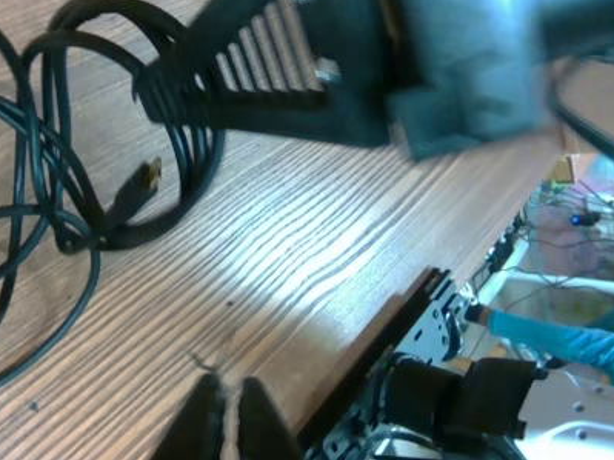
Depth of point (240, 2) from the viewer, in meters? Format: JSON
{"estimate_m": 0.129}

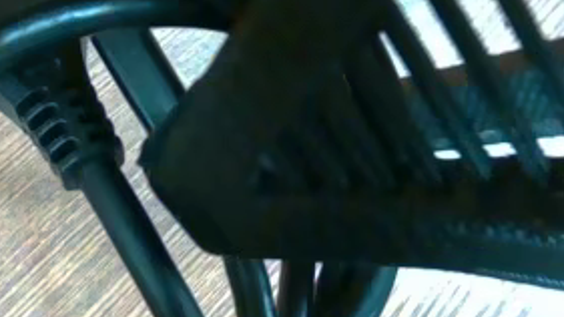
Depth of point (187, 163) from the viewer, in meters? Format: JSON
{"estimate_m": 0.081}

